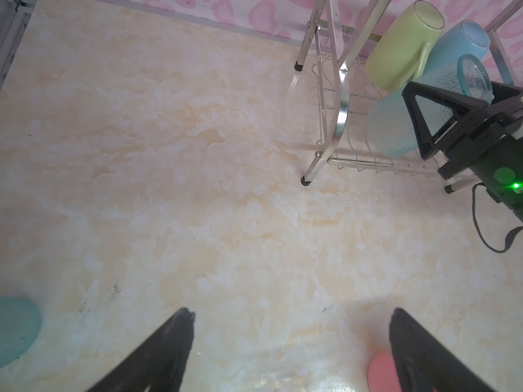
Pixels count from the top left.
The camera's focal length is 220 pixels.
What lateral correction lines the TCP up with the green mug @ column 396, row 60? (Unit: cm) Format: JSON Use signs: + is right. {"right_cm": 18.0}
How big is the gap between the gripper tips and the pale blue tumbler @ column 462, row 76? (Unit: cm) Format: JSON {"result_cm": 27.2}
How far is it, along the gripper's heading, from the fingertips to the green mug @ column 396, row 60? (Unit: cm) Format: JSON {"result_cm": 34.6}
